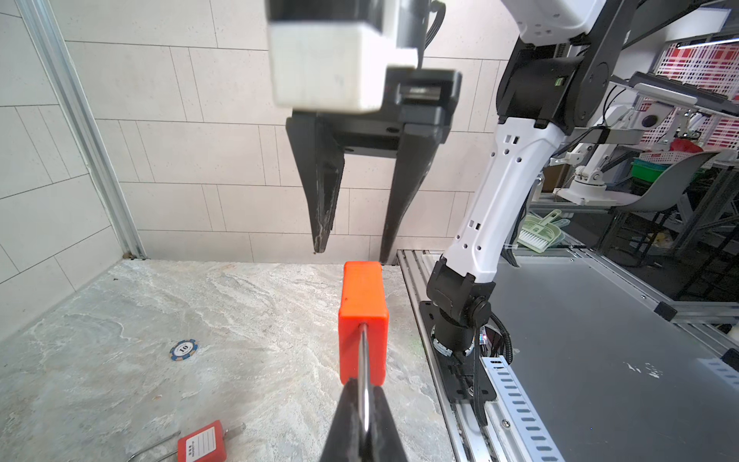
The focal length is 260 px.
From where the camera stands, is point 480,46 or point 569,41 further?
point 480,46

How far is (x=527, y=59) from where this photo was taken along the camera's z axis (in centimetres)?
30.3

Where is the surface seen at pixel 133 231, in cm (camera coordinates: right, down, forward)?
(-59.8, -3.7, 69.2)

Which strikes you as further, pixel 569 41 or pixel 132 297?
pixel 132 297

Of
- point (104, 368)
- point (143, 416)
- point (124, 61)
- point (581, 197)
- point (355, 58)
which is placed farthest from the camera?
point (581, 197)

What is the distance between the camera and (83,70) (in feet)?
1.75

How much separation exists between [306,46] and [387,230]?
0.362 ft

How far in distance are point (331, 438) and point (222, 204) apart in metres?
0.71

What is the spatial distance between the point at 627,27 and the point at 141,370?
0.73m

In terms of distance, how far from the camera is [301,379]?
0.40 metres

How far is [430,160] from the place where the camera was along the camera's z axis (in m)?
0.14

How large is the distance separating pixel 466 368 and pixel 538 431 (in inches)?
4.20

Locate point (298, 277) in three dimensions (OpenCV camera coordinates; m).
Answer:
(-0.140, 0.072, 0.624)

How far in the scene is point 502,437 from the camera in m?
0.34

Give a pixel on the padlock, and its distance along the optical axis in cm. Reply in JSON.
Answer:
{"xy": [203, 444], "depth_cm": 30.4}

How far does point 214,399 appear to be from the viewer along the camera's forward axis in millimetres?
371

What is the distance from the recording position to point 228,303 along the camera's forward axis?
0.54 metres

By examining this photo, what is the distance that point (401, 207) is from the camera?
154mm
